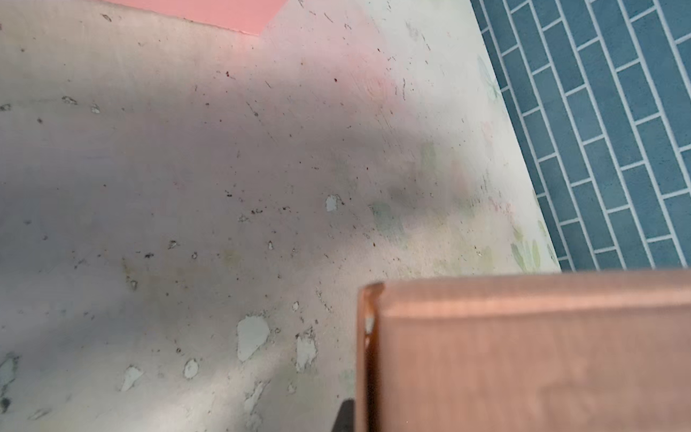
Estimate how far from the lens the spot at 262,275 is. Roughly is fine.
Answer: About 0.20 m.
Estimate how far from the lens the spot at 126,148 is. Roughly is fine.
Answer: About 0.17 m.
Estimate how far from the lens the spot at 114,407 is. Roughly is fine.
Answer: About 0.15 m.
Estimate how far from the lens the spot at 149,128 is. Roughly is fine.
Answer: About 0.18 m.
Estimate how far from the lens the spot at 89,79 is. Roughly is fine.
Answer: About 0.17 m.
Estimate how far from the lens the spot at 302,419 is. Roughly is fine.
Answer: About 0.20 m.
